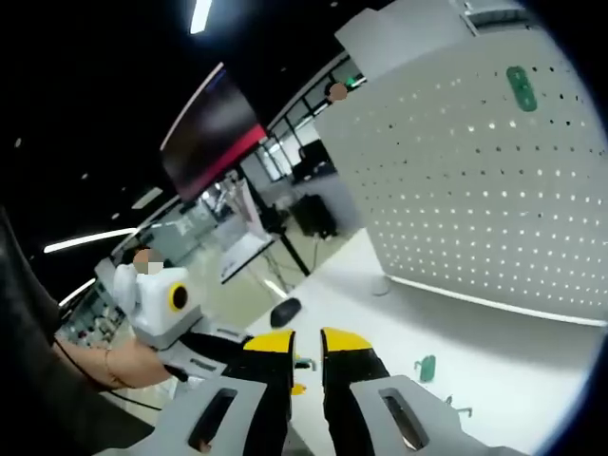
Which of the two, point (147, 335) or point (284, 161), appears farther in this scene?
point (284, 161)

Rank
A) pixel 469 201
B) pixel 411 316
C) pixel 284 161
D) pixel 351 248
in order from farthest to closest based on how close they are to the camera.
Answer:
pixel 284 161, pixel 351 248, pixel 411 316, pixel 469 201

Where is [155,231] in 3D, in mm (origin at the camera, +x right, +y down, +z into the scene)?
(-4051, -104, 4243)

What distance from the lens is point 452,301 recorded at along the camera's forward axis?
0.925 ft

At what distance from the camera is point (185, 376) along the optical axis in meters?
0.118

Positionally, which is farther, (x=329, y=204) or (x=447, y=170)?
(x=329, y=204)

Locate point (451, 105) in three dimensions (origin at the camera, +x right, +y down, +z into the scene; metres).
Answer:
(0.150, -0.135, 0.136)

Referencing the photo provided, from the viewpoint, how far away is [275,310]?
495mm

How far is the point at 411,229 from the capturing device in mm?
297

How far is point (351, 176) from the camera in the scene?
0.331 meters

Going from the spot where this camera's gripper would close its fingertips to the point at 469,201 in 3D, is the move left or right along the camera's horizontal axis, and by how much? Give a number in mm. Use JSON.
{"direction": "right", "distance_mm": 188}

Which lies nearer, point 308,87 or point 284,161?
point 308,87

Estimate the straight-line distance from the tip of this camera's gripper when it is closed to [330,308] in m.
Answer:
0.348

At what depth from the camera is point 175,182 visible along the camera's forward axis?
79.6cm

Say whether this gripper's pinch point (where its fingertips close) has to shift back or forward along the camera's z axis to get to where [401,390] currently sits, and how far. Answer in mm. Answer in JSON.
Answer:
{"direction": "back", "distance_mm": 82}

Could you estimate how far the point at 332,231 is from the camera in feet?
9.017

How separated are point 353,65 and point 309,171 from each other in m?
2.216

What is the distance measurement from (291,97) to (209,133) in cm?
412.0

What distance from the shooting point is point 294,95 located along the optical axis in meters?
3.694

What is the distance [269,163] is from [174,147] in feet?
15.759

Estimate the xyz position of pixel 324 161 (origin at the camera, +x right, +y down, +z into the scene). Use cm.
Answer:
(25.1, -111.5, 288.1)

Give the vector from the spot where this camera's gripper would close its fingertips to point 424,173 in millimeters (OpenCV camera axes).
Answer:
(139, -135, 93)

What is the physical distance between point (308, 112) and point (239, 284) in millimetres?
3932

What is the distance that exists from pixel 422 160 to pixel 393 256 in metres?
0.214

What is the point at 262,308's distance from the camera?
2.305 m

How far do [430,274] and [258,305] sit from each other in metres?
2.376

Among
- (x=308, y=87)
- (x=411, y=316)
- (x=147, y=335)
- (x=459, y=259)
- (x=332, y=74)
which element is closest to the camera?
(x=147, y=335)
